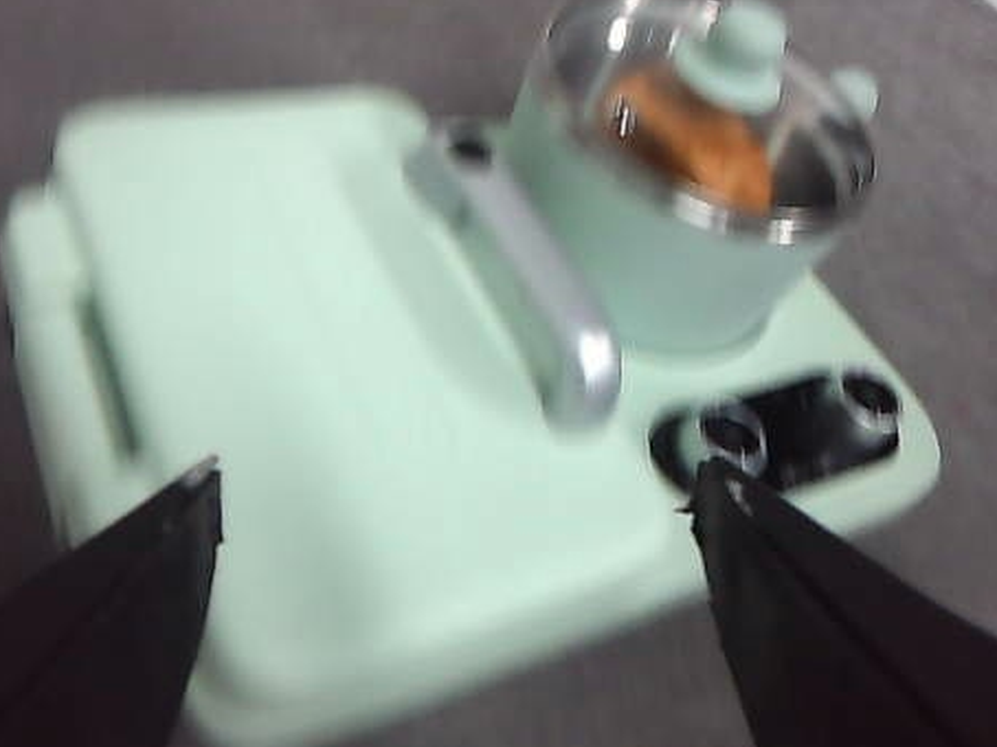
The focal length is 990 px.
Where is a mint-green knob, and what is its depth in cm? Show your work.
Location: (730, 64)
Endpoints: (677, 46), (782, 59)
Apparent span = √((782 − 677)² + (59 − 46)²) = 106 px
Real span ≈ 4.3 cm
Distance = focal length × real span ÷ apparent span = 990 × 4.3 ÷ 106 = 40.2 cm
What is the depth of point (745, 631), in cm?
10.5
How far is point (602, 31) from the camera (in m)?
0.468
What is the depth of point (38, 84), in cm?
53.4
